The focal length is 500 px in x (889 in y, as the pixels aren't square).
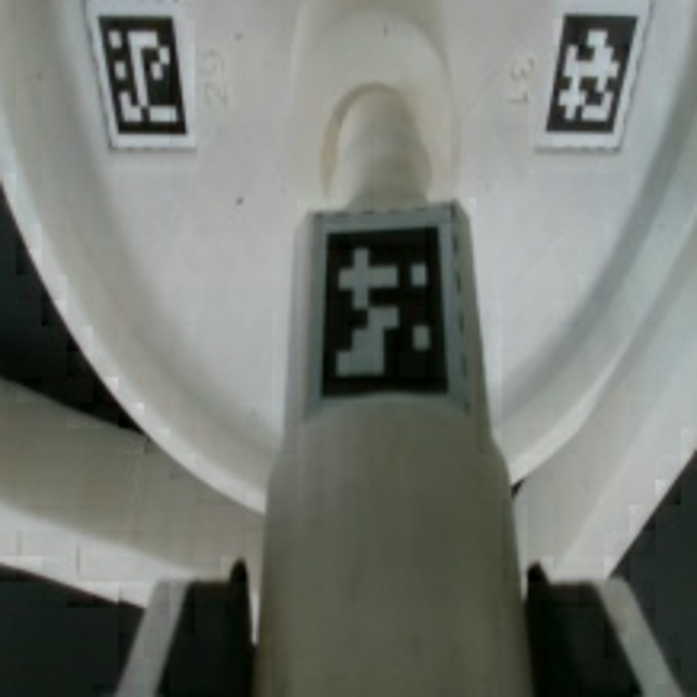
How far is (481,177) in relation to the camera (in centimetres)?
15.6

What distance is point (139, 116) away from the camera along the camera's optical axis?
5.87 inches

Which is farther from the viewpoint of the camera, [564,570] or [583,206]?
[564,570]

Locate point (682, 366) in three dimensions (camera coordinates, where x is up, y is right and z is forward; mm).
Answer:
(-3, 100, 151)

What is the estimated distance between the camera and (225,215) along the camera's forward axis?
0.533 ft

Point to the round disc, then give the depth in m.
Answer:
(183, 314), 0.177 m

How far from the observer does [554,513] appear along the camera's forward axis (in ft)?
0.63

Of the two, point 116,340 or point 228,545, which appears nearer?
point 116,340

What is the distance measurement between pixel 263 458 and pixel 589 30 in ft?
0.47

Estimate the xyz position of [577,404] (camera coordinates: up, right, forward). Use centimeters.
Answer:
(-1.1, 8.1, 18.0)

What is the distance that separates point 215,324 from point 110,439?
0.174ft

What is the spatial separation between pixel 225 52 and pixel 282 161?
0.078ft

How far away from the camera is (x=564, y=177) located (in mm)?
156

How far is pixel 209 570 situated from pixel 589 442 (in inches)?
5.57

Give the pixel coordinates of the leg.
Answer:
(375, 522)

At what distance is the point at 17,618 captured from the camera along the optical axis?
25.6 centimetres

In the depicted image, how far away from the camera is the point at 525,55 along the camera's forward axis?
5.58 inches

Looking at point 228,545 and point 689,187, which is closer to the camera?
point 689,187

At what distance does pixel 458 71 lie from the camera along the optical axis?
0.14 metres
